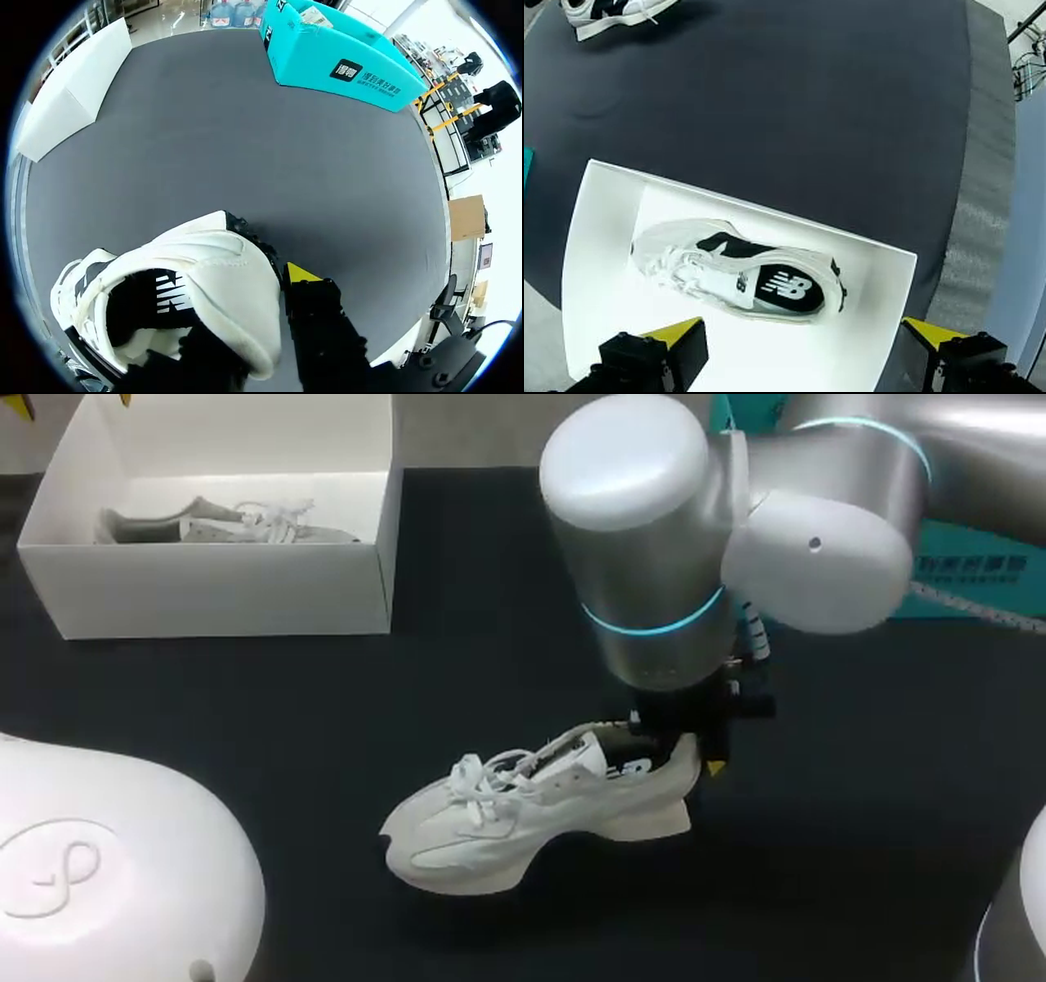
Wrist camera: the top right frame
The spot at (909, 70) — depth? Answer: 40.1 cm.
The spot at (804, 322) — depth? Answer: 27.8 cm.
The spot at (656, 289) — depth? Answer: 37.3 cm.
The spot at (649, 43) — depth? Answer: 44.2 cm.
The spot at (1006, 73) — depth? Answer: 39.4 cm.
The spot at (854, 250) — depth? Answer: 36.5 cm.
